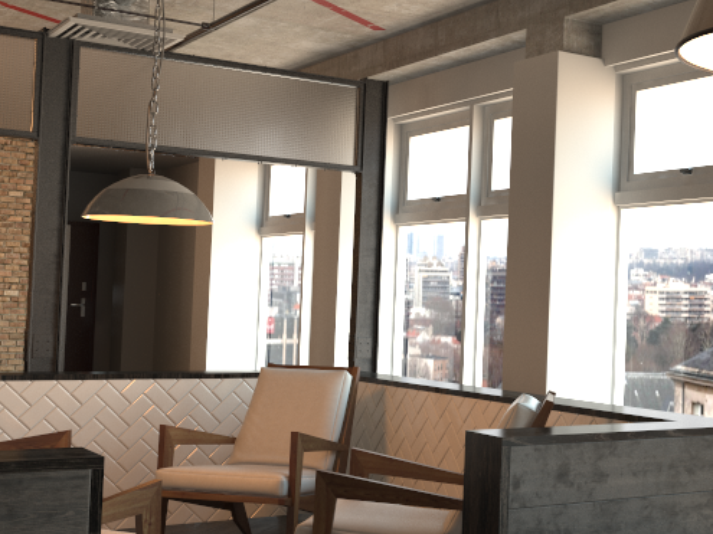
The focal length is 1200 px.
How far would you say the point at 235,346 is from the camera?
1169cm

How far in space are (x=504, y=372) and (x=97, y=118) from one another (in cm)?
283

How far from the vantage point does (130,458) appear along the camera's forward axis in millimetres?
6880

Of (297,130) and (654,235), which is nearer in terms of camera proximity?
(654,235)

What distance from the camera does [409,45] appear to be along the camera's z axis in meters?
8.32

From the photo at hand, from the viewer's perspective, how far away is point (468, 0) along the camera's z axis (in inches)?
289

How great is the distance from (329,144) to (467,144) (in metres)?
0.97

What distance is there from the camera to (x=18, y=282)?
1213 cm

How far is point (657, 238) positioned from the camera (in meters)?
6.44

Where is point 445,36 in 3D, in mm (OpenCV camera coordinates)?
(582, -1492, 7854)

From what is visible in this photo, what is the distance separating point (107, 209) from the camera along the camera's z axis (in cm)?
506

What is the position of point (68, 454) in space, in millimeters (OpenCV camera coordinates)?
(-718, 489, 3394)

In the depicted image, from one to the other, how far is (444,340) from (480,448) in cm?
463

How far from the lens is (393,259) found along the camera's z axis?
9.29m

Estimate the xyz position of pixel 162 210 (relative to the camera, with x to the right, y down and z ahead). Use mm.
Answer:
(-728, -220, 5037)

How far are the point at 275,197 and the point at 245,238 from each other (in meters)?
0.47

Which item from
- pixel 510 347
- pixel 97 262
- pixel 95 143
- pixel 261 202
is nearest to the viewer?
pixel 510 347

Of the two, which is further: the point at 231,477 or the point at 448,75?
the point at 448,75

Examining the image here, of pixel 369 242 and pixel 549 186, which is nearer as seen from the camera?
pixel 549 186

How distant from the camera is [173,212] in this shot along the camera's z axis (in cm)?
506

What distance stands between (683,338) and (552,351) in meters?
0.74

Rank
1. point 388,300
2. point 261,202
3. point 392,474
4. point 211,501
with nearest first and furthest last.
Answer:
point 392,474 → point 211,501 → point 388,300 → point 261,202

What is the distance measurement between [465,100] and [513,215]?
1.50 metres
